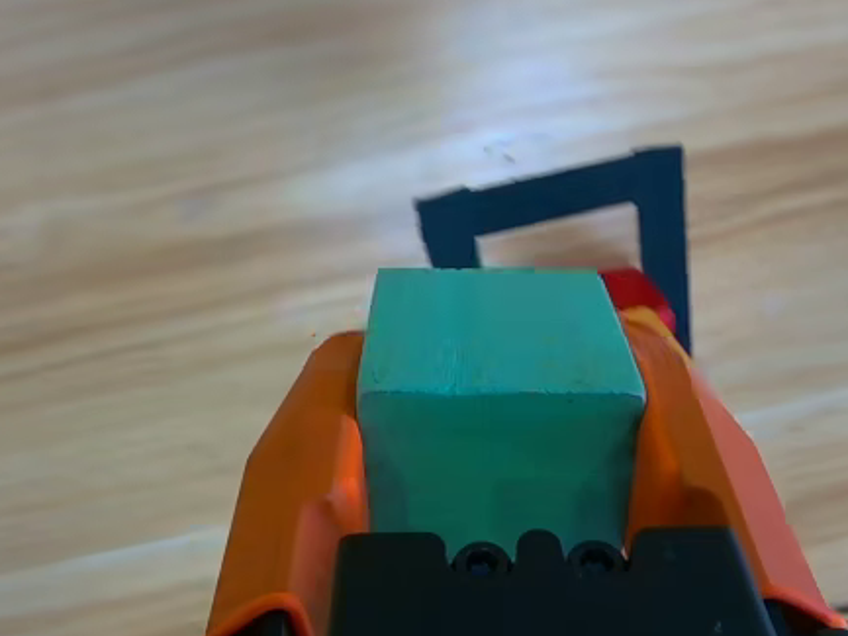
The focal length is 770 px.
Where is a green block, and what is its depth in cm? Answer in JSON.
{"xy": [500, 378], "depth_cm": 11.1}
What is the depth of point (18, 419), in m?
0.312
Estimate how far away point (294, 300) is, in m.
0.301
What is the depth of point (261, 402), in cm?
31.9
